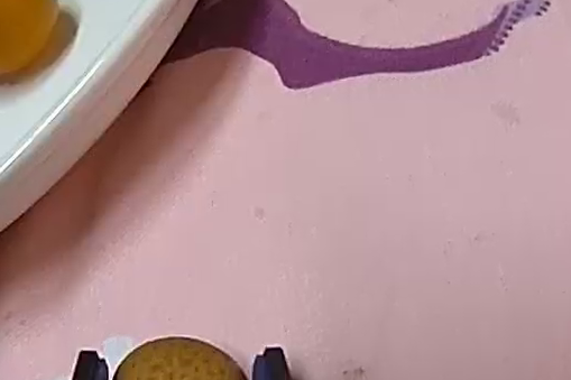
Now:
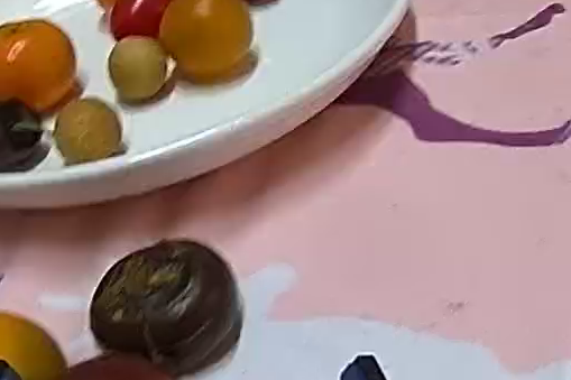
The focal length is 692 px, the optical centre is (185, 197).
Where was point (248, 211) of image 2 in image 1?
[76, 258]
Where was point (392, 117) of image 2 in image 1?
[250, 60]
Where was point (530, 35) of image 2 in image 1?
out of view
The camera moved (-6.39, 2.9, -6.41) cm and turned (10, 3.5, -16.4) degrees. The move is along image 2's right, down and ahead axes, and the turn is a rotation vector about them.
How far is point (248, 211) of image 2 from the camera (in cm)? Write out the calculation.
In image 1: (76, 258)
Lens distortion: small
Corrected for the turn = (76, 258) rotated by (-10, -3.5, 16.4) degrees = (-2, 341)
Parallax in x = -2 - 248 = -250 px
Pixels from centre = -2 - 185 = -187 px
Depth = (focal length * move right - pixels from centre * move ahead) / parallax = (692 * (-6.39) - (-187) * (-6.41)) / (-250) = (-4421.88 - 1198.67) / (-250) = -5620.55 / (-250) = 22.5 cm
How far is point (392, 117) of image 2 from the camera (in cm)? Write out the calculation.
In image 1: (250, 60)
Lens distortion: too large to triangulate
Depth: about 24.2 cm
